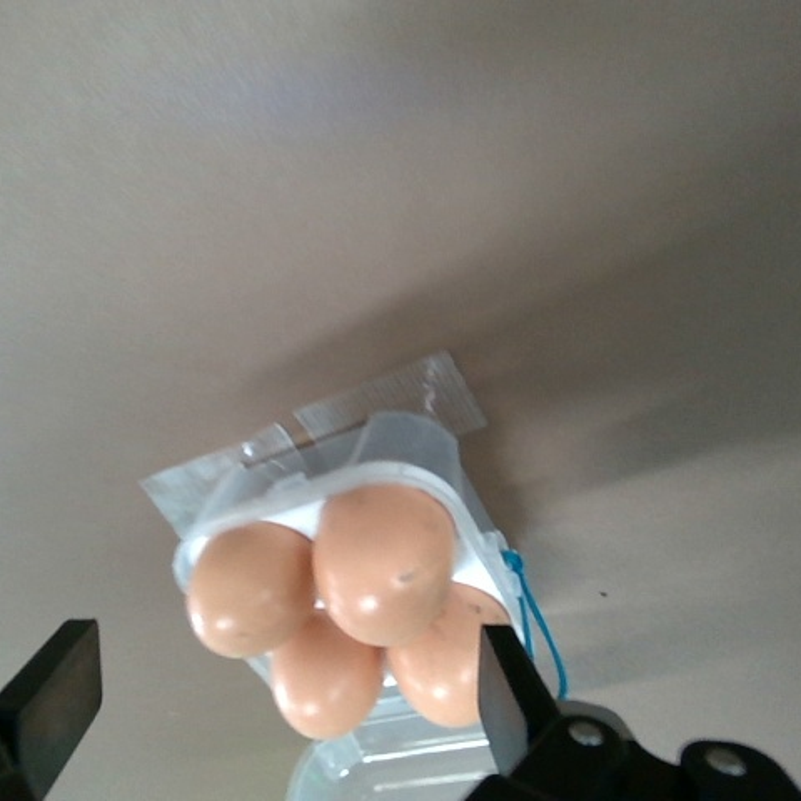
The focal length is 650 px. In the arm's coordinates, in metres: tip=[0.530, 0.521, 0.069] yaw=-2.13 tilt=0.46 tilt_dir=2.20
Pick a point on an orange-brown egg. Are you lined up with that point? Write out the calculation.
Orange-brown egg: pixel (251, 599)
Spot straight below the gripper: (313, 572)
Gap right in the picture ≈ -0.015 m
Gap up in the picture ≈ -0.001 m
Picture right, in the arm's axes = (cos(yaw), sin(yaw)) = (cos(-2.13), sin(-2.13)) = (-0.531, -0.848)
Picture up, in the arm's axes = (-sin(yaw), cos(yaw)) = (0.848, -0.531)
Move = gap right × picture right + gap up × picture up = -0.015 × (-0.531, -0.848) + (-0.001) × (0.848, -0.531) = (0.007, 0.013) m
Goal = tip + move = (0.530, 0.521) + (0.007, 0.013) = (0.537, 0.534) m
Length of the move = √(0.007² + 0.013²) = 0.015 m
Lined up (within 0.02 m)? 0.015 < 0.02, so yes
